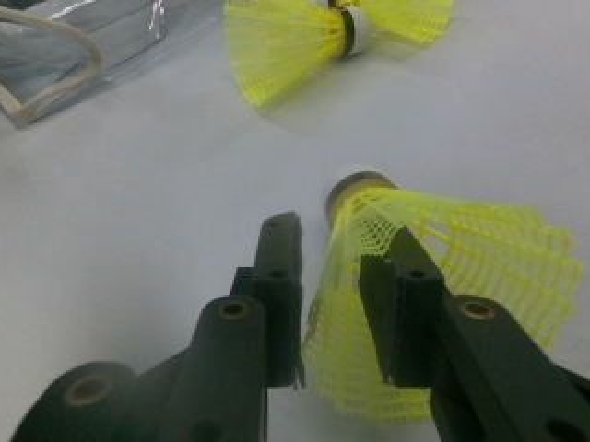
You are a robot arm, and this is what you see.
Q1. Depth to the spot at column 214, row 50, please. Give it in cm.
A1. 28.0 centimetres

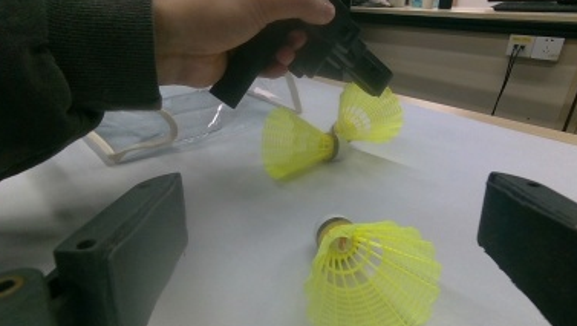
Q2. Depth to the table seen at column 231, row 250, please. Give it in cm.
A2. 21.8 centimetres

